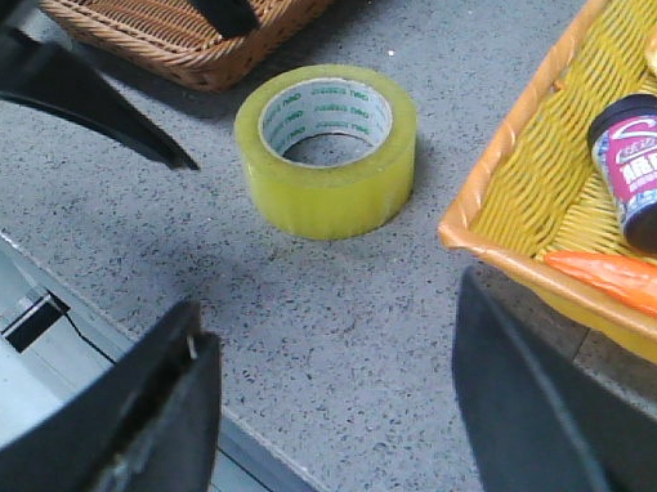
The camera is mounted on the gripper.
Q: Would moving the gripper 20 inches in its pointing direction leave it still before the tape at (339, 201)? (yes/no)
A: No
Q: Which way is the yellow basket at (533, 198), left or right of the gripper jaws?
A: Right
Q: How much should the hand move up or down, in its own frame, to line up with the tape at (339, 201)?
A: 0.071 meters down
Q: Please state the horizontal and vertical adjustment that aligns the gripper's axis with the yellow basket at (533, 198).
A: 0.112 meters right; 0.066 meters down
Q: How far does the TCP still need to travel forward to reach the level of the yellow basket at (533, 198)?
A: About 0.221 meters
